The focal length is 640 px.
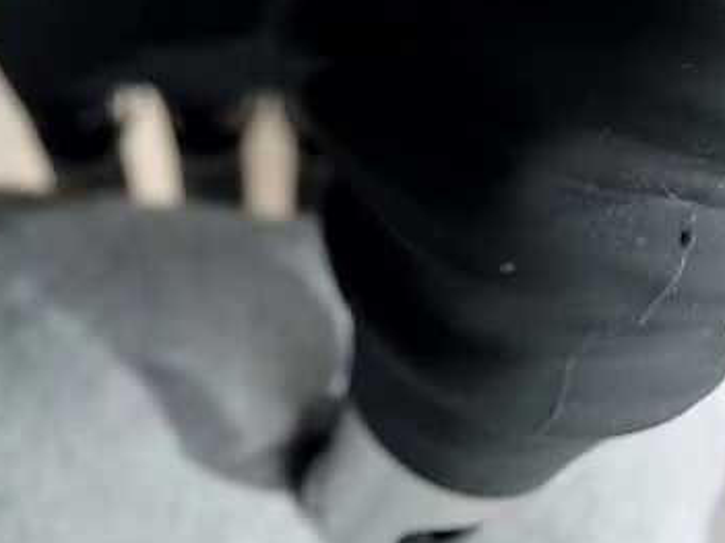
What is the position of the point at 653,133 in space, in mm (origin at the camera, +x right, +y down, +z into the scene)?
(23, -11, 58)

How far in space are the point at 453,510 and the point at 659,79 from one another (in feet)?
0.159

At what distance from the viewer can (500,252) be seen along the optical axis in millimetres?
63

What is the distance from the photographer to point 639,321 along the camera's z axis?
6.5cm

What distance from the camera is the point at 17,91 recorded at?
103mm

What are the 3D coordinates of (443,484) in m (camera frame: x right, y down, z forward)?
(0.009, 0.024, 0.072)

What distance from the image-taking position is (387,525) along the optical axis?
0.084m

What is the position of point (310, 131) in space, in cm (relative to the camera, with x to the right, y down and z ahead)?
(-0.6, -1.6, 7.9)

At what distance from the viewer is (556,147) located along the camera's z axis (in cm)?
6.0

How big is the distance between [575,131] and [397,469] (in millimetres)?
39

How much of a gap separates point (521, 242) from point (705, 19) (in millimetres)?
20

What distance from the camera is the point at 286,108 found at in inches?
3.84

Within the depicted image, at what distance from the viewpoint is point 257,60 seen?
0.093 m

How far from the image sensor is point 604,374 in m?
0.067

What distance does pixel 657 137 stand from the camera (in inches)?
2.30
